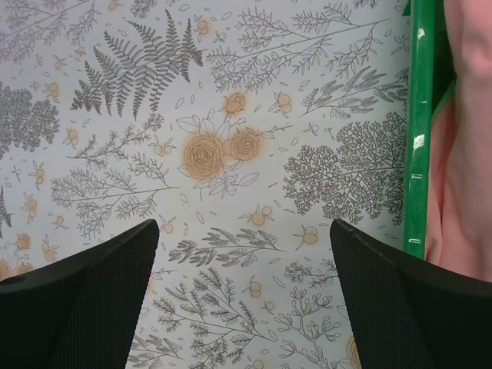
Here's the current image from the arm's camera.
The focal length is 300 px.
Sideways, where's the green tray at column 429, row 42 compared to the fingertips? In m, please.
Best guess: 0.110 m right.
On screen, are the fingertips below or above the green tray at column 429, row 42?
The fingertips appear below the green tray at column 429, row 42 in the picture.
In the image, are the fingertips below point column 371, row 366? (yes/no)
No.
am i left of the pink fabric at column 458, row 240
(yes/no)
yes
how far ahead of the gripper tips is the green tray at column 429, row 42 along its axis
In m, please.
That'd be 0.099 m.
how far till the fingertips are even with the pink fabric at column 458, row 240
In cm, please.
Looks like 0.7 cm.
